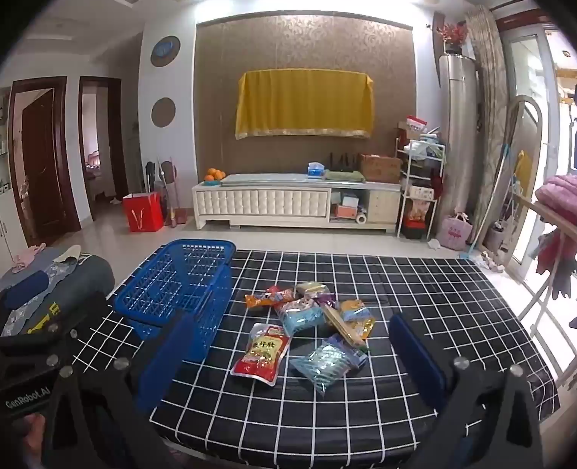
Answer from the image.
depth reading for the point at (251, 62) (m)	1.65
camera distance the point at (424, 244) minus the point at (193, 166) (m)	-0.39
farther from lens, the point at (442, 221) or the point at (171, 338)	point at (442, 221)
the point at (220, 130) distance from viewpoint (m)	1.95
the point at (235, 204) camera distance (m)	1.87
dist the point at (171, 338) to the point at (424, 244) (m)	2.00
